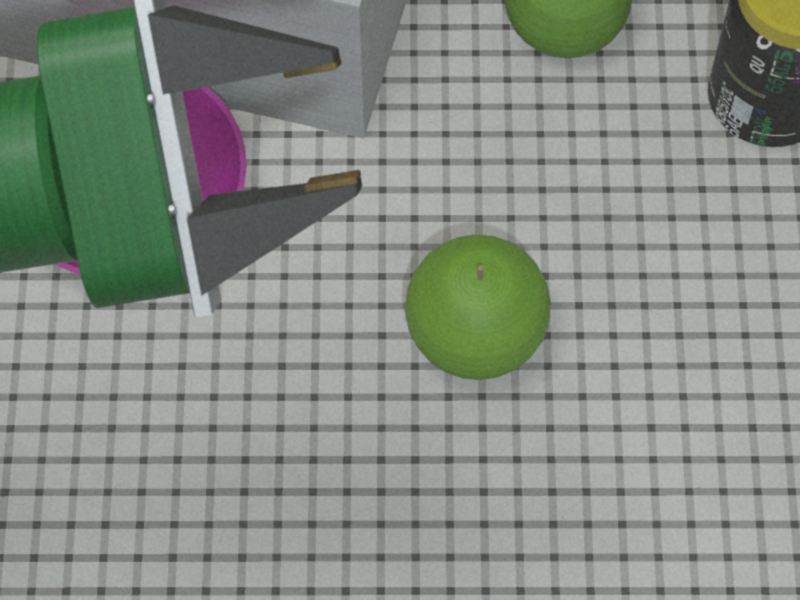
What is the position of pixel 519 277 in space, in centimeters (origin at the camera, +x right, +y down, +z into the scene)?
(5.4, -1.0, 93.5)

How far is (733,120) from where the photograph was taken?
101.7 centimetres

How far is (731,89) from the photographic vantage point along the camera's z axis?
999 mm

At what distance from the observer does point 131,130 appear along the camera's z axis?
2.019 ft

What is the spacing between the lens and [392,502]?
0.952 meters

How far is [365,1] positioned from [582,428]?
0.223 metres

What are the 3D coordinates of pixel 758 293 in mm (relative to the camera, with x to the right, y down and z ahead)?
(174, -3, 996)

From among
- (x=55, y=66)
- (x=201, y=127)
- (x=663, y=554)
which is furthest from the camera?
(x=201, y=127)

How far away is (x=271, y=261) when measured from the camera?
1.004 metres

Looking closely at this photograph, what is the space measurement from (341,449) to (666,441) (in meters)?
0.152

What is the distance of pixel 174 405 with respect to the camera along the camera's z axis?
0.972m

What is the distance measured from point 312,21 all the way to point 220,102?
8.4 cm

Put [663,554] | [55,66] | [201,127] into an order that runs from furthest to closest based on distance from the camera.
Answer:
1. [201,127]
2. [663,554]
3. [55,66]

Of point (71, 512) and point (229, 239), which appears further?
point (71, 512)

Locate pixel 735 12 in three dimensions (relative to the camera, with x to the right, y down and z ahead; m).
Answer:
(0.157, -0.134, 0.961)

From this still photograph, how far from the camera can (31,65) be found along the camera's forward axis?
3.452 feet

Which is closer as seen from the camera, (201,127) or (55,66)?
(55,66)

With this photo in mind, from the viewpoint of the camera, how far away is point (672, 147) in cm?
103.1

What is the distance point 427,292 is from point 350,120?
0.410ft

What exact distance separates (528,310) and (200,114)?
203 millimetres

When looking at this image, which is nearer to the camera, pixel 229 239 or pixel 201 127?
pixel 229 239

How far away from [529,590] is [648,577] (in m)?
0.055

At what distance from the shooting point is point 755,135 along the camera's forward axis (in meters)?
1.017
